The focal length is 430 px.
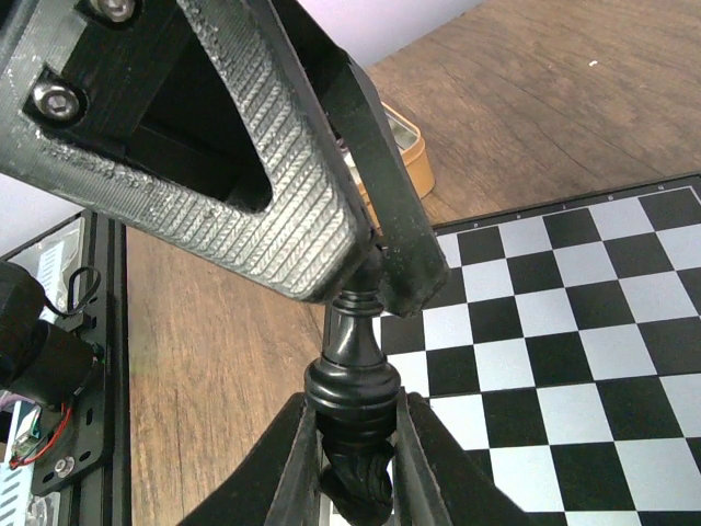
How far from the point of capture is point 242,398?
337 mm

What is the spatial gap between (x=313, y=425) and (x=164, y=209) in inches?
1.91

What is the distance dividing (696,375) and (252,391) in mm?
287

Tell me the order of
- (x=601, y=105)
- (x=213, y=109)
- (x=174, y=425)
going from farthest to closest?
(x=601, y=105) → (x=174, y=425) → (x=213, y=109)

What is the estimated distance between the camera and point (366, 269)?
85 mm

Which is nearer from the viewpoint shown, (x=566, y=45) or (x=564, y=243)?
(x=564, y=243)

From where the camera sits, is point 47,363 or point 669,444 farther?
point 47,363

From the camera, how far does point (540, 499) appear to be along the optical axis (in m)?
0.218

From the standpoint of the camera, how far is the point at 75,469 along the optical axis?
341 mm

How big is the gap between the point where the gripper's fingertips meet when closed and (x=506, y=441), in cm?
18.0

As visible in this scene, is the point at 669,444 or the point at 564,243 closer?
the point at 669,444

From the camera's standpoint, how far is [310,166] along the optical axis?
0.206ft

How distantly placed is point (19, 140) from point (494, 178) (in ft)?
1.169

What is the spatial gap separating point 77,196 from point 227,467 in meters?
0.283

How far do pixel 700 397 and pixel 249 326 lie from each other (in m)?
0.314

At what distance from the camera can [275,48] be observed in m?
0.066

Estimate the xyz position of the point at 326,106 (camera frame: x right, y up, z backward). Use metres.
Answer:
(-0.006, 0.044, -0.119)

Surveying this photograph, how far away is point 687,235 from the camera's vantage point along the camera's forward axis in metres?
0.270

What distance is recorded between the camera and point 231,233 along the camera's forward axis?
0.223 ft

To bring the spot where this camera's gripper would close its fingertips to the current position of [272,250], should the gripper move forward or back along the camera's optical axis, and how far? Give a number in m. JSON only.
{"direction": "back", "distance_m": 0.030}

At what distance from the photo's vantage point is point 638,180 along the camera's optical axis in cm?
32.4

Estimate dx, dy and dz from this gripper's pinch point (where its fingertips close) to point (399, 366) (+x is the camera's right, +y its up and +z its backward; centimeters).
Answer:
(3.3, -3.5, -19.3)

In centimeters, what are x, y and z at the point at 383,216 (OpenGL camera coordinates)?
(0.8, 1.1, -10.2)

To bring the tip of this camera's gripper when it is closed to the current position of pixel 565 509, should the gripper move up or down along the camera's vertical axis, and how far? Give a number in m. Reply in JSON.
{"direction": "down", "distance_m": 0.089}

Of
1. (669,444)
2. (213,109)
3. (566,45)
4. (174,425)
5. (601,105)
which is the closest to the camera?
(213,109)

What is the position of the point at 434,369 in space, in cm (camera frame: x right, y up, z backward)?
(5.6, -7.0, -27.8)

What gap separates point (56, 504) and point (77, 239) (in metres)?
0.348
